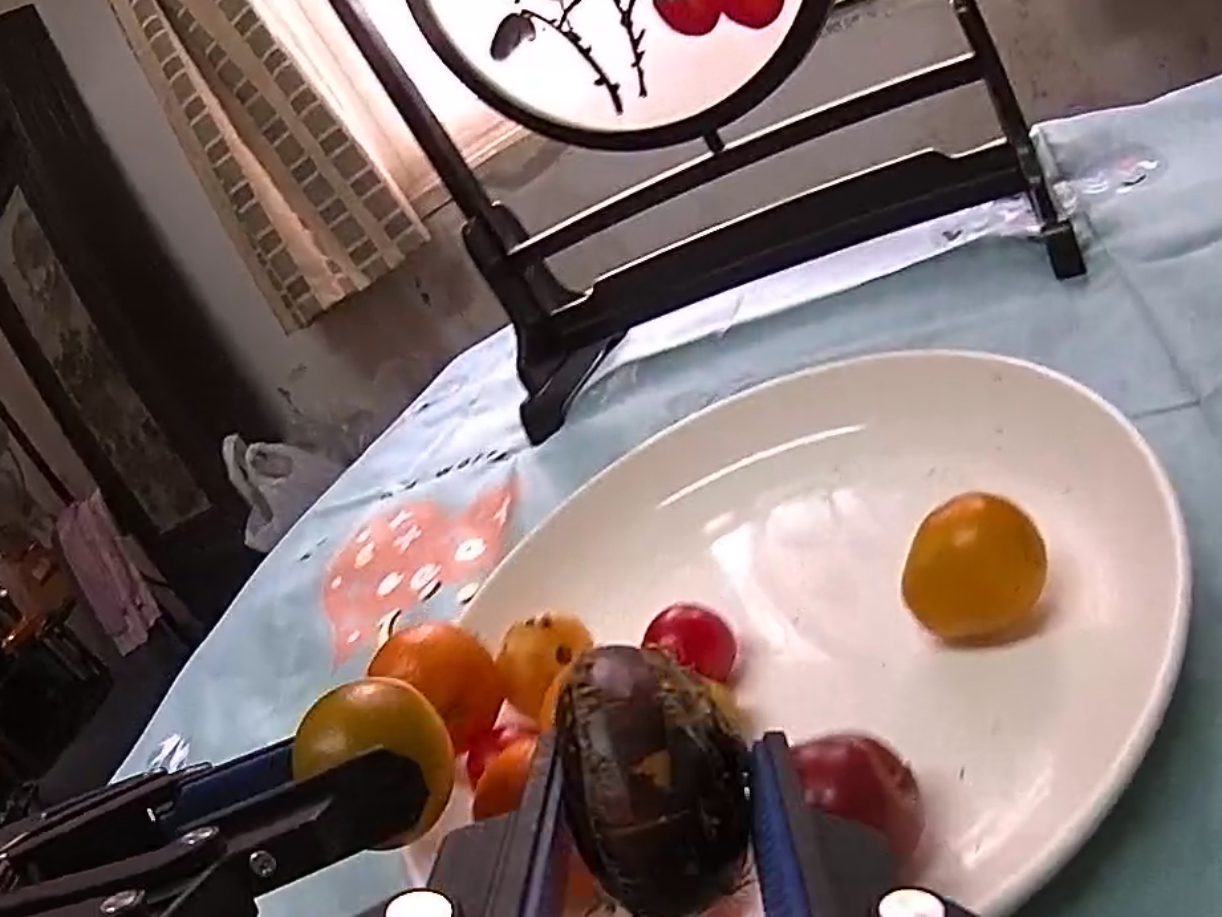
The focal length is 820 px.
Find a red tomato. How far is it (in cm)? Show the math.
Location: (689, 634)
Opposite edges: (655, 617), (737, 658)
Span in the image = √((737 - 655)² + (658 - 617)²) = 92 px
True span ≈ 2.8 cm
Distance from the camera = focal length × true span / span in the image = 820 × 2.8 / 92 = 25.0 cm
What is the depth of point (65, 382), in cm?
150.3
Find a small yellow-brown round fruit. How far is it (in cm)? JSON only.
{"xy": [977, 556], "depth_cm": 20.2}
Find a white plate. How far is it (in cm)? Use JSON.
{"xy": [778, 508], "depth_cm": 31.7}
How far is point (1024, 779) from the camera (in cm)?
17.7
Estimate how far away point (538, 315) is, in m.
0.55
